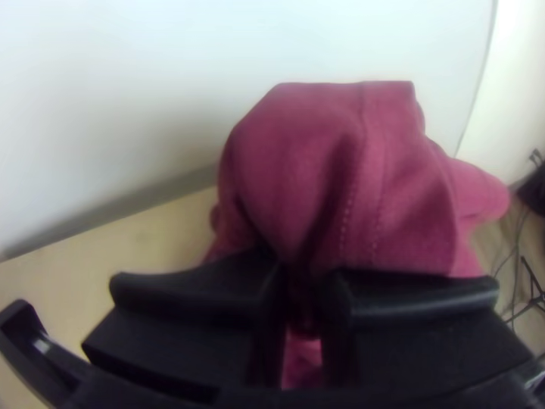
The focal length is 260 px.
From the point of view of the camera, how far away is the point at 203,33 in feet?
0.799

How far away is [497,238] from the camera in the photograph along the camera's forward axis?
2.916 feet

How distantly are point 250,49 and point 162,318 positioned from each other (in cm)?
30.7

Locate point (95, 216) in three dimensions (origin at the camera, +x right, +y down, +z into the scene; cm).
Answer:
(-38.1, 3.9, 46.4)

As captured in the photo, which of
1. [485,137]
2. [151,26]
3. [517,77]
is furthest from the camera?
[485,137]

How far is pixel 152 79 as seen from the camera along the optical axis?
275 millimetres

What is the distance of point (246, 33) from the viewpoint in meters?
0.254

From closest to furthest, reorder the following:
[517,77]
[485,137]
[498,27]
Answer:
[498,27], [517,77], [485,137]

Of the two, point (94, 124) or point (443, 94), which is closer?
point (94, 124)

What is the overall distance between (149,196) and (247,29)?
337 millimetres

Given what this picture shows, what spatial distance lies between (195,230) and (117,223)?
13.8 centimetres

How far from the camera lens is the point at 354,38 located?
0.901ft

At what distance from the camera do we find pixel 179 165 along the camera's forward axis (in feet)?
1.324

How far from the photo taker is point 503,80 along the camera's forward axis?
0.348 metres

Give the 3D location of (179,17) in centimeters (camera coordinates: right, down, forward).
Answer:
(-11.2, -20.0, 21.9)

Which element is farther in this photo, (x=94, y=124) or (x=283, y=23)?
(x=94, y=124)

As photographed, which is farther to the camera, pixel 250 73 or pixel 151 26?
pixel 250 73

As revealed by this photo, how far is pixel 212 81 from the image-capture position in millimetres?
298

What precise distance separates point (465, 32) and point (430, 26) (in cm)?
8.4

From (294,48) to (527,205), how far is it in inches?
58.13

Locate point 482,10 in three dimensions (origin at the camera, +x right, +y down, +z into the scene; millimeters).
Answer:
(331, -305, 222)

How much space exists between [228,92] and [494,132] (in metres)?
0.690

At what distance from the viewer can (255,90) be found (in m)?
0.322
